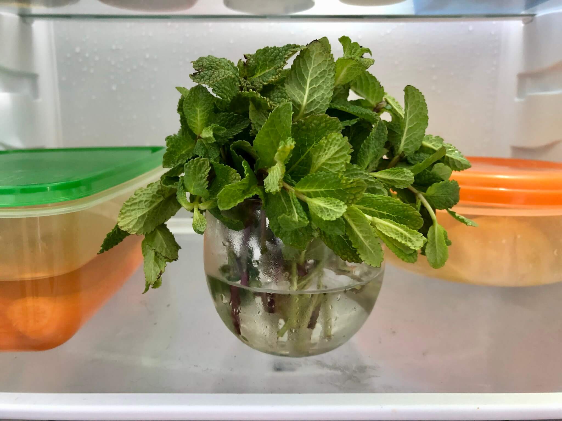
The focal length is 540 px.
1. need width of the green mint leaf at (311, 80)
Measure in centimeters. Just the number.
2.6
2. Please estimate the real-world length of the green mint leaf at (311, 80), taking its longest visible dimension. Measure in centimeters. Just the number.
4.3
